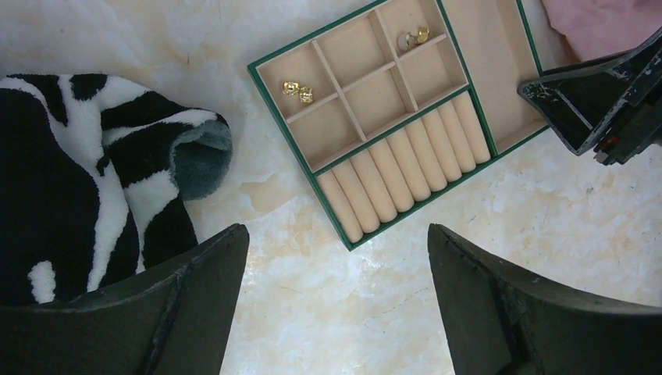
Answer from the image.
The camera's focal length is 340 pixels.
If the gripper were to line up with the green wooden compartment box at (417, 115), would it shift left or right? right
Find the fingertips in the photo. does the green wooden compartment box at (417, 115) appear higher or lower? higher
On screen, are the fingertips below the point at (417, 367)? no
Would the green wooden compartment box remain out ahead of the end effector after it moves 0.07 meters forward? yes
